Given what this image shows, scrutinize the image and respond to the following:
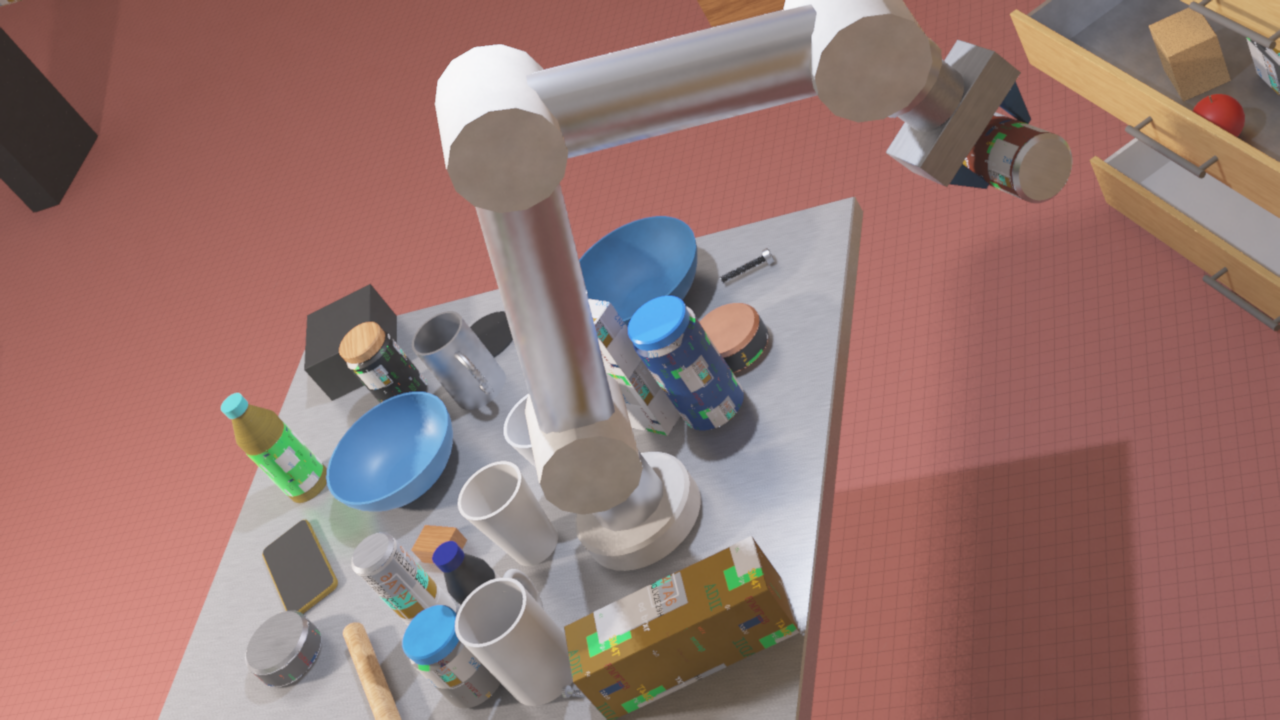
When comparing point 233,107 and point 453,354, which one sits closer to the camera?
point 453,354

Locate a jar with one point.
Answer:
(447, 658)

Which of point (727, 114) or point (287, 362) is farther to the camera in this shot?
point (287, 362)

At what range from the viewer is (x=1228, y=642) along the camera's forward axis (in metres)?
2.082

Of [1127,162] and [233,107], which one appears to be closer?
[1127,162]

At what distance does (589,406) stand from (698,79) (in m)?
0.363

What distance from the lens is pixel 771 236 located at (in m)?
2.008

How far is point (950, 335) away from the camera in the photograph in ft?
8.759

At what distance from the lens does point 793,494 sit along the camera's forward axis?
170.7 cm

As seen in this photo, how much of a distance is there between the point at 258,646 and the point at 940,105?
0.980 metres

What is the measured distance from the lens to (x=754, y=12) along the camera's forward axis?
3.254m

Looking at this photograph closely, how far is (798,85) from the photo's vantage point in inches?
56.66

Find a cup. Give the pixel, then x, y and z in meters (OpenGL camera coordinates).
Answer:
(508,513), at (-0.139, -0.162, -1.751)

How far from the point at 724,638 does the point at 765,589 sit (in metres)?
0.070

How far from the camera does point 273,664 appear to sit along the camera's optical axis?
185.6 cm

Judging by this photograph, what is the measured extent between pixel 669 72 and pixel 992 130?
33.3 cm

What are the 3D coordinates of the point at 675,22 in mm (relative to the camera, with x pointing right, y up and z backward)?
(80, 758, -3732)

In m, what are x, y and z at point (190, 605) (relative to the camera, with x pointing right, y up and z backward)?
(-0.848, -0.463, -3.134)

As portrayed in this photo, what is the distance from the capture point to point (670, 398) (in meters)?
1.807
